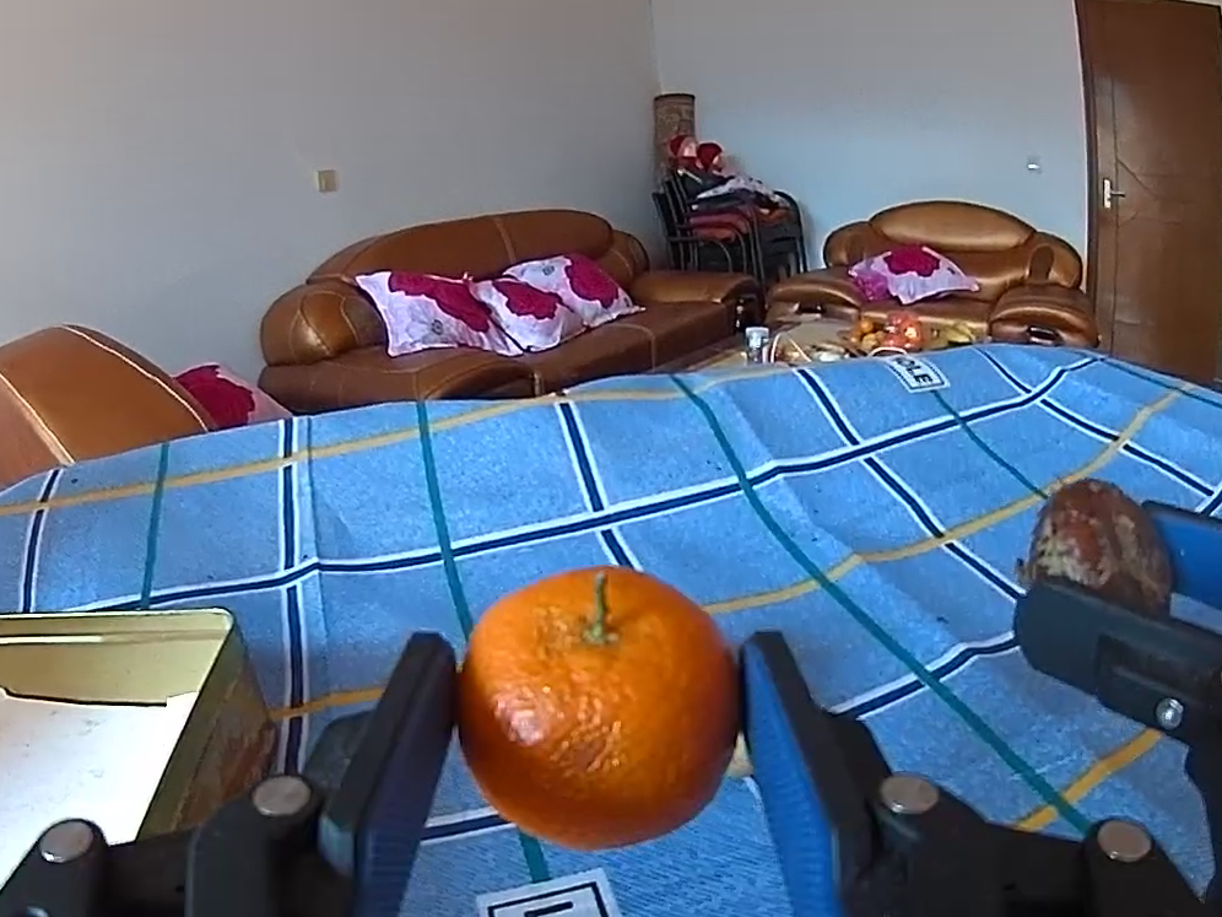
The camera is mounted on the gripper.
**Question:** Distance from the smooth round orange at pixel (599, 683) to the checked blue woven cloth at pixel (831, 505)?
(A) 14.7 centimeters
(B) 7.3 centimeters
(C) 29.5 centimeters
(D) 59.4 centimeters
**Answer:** C

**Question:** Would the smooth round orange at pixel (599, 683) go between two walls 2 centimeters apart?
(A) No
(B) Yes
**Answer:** A

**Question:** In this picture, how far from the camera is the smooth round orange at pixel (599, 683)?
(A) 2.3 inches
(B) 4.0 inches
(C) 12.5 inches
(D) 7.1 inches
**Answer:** B

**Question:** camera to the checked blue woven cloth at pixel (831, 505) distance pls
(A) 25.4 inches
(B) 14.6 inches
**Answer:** B

